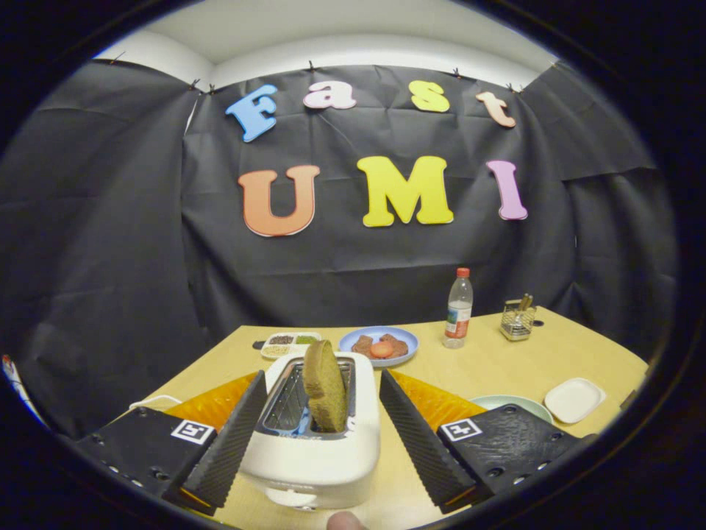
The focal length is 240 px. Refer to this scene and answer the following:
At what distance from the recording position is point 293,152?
826 mm

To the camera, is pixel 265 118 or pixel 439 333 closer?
pixel 439 333

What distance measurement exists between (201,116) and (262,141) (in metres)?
0.386

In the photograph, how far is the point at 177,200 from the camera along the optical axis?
0.711 metres

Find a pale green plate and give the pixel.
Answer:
[505,399]

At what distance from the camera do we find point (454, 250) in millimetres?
877

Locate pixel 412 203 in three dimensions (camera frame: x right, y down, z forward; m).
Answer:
(0.231, -0.269, 0.865)

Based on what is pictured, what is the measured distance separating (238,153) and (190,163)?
216mm

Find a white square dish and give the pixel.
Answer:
(574,400)

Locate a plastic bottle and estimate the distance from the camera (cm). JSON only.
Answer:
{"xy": [459, 309], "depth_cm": 54.2}

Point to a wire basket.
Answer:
(517, 321)

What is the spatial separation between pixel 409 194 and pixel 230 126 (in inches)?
33.83

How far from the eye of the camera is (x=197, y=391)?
1.121 feet

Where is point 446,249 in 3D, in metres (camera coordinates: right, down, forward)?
(0.369, -0.071, 0.877)

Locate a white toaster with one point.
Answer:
[323,449]

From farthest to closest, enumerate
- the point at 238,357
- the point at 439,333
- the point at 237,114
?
the point at 237,114
the point at 439,333
the point at 238,357

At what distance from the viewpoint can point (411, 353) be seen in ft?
1.662

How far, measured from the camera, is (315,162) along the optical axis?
834 millimetres

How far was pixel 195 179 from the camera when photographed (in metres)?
0.726

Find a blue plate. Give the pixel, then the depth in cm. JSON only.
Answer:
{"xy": [406, 337], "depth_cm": 61.6}

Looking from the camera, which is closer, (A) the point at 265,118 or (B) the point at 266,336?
(B) the point at 266,336

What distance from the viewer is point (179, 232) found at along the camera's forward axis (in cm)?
72.4

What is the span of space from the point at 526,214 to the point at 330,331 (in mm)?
1021
